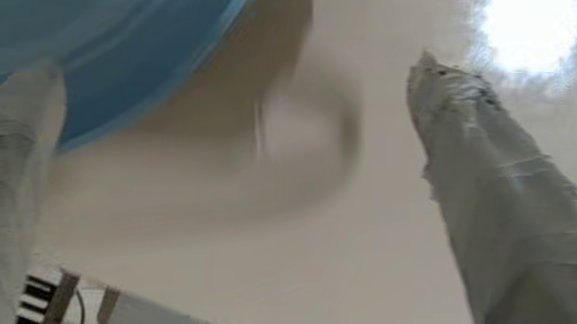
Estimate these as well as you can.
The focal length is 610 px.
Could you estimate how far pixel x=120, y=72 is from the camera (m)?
0.163 m.
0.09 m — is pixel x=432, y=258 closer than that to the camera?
Nope.
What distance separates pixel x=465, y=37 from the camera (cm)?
16.5 cm.
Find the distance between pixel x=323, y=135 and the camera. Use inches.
6.9 in.
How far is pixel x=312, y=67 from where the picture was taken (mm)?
167 mm.
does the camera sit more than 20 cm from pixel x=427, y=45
Nope.
